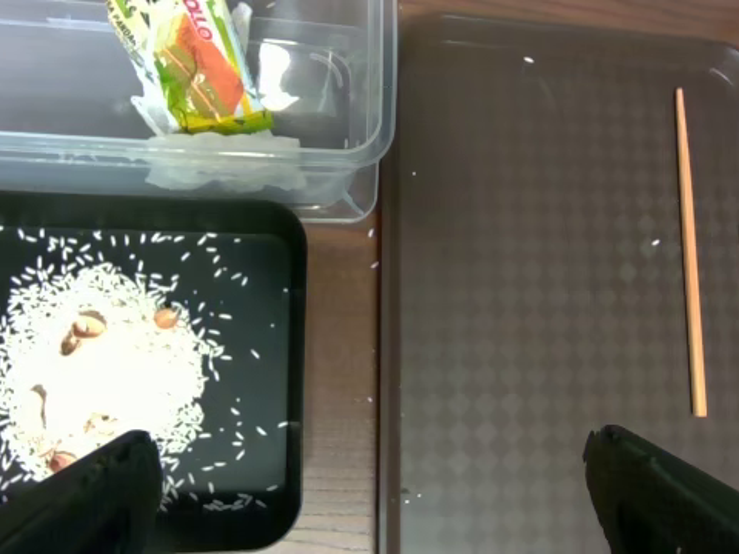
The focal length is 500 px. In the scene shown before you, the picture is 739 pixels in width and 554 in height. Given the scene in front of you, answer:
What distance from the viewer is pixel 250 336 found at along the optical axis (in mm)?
309

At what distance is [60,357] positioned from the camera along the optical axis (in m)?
0.291

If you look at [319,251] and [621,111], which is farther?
[621,111]

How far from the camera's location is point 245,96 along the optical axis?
275 mm

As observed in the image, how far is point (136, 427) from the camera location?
290 mm

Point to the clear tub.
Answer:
[353,93]

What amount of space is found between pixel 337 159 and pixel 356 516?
0.686 feet

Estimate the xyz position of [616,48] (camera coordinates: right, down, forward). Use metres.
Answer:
(0.187, -0.173, 0.375)

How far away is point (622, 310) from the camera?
34.1cm

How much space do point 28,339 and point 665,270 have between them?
41.6 centimetres

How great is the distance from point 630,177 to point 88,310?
1.226ft

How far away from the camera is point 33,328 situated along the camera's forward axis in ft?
0.960

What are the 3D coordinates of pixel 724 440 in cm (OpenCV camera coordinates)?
(24.0, 11.1, 33.4)

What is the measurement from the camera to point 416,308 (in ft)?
1.064

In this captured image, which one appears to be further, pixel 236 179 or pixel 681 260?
pixel 681 260

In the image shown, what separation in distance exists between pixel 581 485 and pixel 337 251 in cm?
21.6

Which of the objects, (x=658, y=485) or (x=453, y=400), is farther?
(x=453, y=400)

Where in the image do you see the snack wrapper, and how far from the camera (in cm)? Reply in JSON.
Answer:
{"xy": [190, 62], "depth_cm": 26.1}

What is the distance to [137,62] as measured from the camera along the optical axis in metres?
0.259
